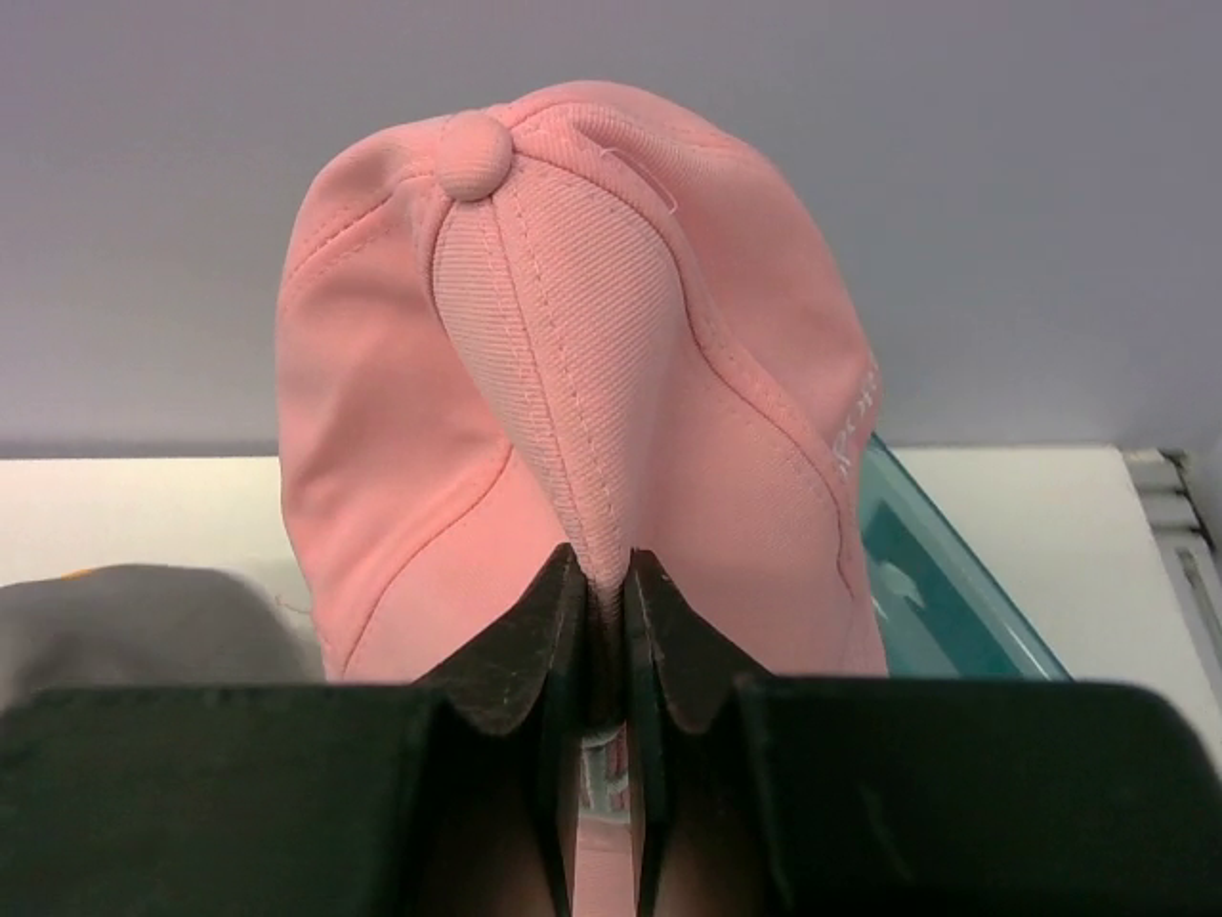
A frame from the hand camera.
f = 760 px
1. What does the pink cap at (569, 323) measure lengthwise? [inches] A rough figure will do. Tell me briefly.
Roughly 6 inches.
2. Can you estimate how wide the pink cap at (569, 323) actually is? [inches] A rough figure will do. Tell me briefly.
The pink cap at (569, 323): about 4 inches.
